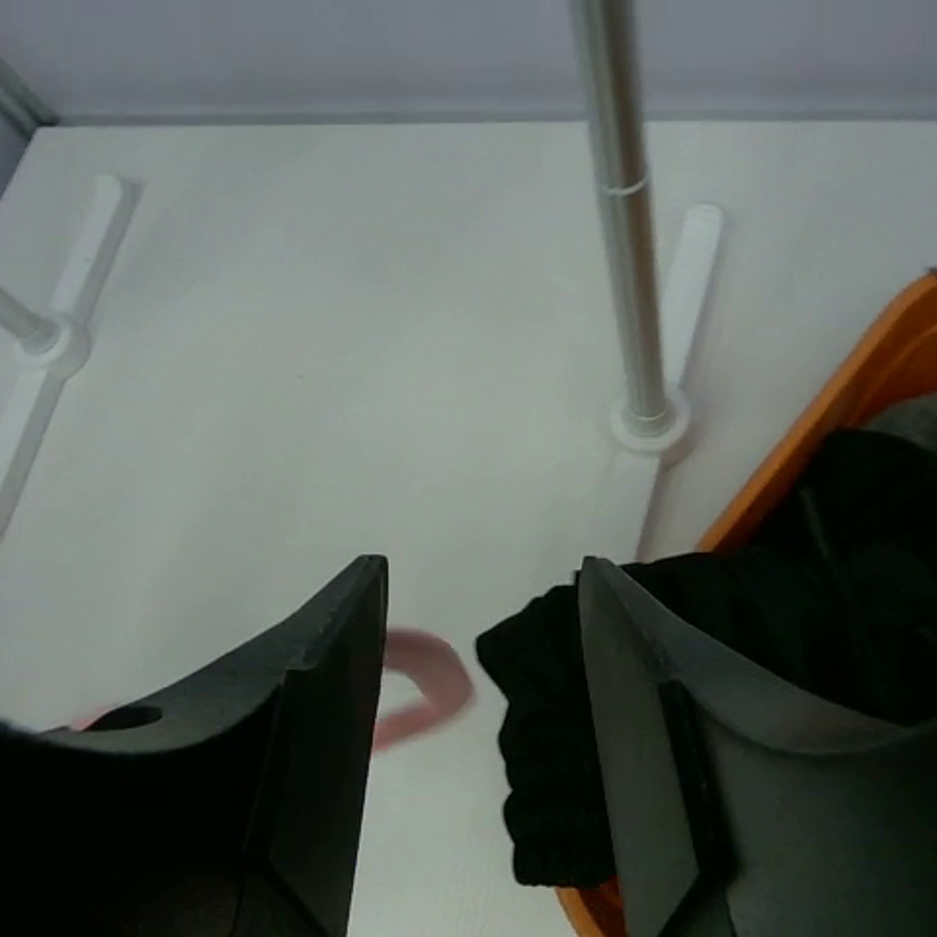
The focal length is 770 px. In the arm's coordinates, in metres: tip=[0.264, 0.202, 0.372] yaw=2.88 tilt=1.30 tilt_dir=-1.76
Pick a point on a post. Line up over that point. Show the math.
Post: pixel (635, 248)
Where the gripper would land: (579, 693)
Gap right in the image ≈ 0.036 m
Gap up in the image ≈ 0.194 m
Image right, in the arm's axes = (cos(yaw), sin(yaw)) = (cos(2.88), sin(2.88)) = (-0.966, 0.259)
Image up, in the arm's axes = (-sin(yaw), cos(yaw)) = (-0.259, -0.966)
Move = gap right * image right + gap up * image up = 0.036 * (-0.966, 0.259) + 0.194 * (-0.259, -0.966) = (-0.085, -0.178) m
Target = tip + move = (0.264, 0.202) + (-0.085, -0.178) = (0.179, 0.024) m
Distance to move = sqrt((-0.085)^2 + (-0.178)^2) = 0.197 m
Lined up already (within 0.02 m)? 0.197 >= 0.02, so no
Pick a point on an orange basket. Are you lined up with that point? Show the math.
Orange basket: pixel (936, 340)
Where the gripper would land: (579, 693)
Gap right in the image ≈ 0.190 m
Gap up in the image ≈ 0.190 m
Image right, in the arm's axes = (cos(yaw), sin(yaw)) = (cos(2.88), sin(2.88)) = (-0.966, 0.259)
Image up, in the arm's axes = (-sin(yaw), cos(yaw)) = (-0.259, -0.966)
Move = gap right * image right + gap up * image up = 0.190 * (-0.966, 0.259) + 0.190 * (-0.259, -0.966) = (-0.233, -0.134) m
Target = tip + move = (0.264, 0.202) + (-0.233, -0.134) = (0.031, 0.068) m
Distance to move = sqrt((-0.233)^2 + (-0.134)^2) = 0.269 m
Lined up (within 0.02 m)? 0.269 >= 0.02, so no
